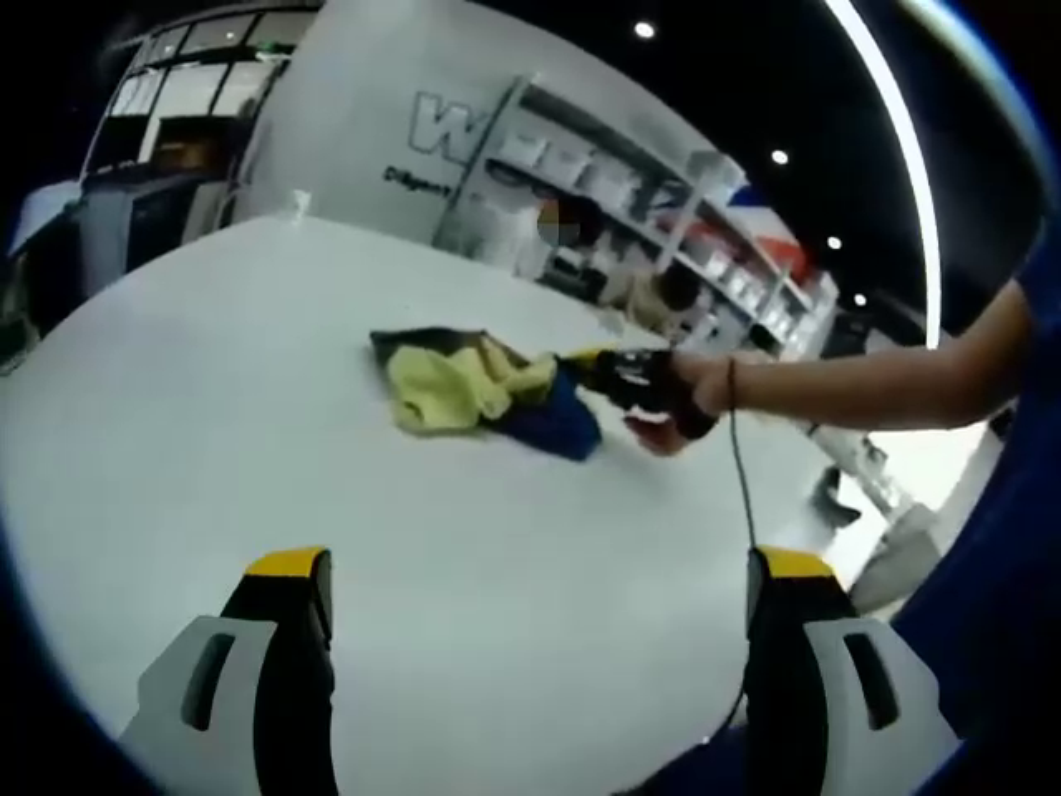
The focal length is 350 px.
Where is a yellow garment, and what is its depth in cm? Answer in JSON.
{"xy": [443, 393], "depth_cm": 32.7}
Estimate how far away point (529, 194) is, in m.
2.458
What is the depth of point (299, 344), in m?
0.319
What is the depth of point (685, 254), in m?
2.812
